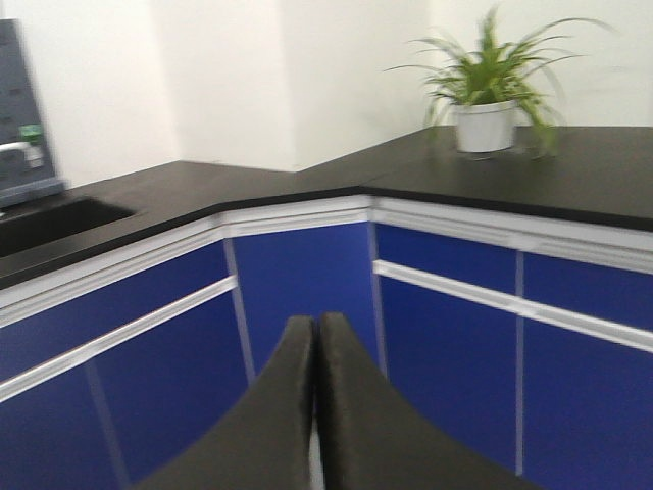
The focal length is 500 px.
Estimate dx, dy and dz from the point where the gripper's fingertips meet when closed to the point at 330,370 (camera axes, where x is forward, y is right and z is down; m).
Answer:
(-0.025, 0.003, -0.002)

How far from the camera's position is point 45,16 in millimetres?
1560

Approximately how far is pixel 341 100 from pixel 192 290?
2.368 feet

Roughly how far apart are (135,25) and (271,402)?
1.90 metres

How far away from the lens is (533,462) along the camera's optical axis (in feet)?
3.69

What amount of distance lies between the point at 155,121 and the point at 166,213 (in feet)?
2.43

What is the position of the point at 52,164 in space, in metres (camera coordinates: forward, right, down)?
(1.587, -0.813, -0.181)

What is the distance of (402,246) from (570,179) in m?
0.39

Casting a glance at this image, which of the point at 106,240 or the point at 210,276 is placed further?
the point at 210,276

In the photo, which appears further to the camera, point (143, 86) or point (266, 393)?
point (143, 86)

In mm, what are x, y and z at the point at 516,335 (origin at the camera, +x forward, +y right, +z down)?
(1049, 419, 232)

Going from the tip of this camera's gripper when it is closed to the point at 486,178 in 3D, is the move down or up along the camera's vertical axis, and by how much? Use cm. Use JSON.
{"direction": "up", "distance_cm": 13.1}

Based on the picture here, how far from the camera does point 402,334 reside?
1.31m

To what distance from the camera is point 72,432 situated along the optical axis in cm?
111.0

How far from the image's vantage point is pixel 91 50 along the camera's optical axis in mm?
1663

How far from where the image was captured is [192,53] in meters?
1.67

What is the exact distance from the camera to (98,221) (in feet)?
4.35

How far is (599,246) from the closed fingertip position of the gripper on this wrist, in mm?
903

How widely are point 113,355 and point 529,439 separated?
3.075ft

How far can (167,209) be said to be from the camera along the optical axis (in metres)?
1.26

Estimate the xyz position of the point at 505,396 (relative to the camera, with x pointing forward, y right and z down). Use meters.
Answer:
(1.124, 0.424, 0.384)

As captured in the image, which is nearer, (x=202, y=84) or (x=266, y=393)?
(x=266, y=393)

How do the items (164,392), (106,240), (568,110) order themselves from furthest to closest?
(568,110)
(164,392)
(106,240)

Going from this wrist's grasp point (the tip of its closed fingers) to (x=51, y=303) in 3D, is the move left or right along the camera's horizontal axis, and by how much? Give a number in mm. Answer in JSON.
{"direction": "left", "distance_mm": 532}

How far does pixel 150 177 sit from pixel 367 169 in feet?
2.48

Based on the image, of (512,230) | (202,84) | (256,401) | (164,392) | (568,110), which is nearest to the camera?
(256,401)

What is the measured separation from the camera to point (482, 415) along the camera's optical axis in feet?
3.92
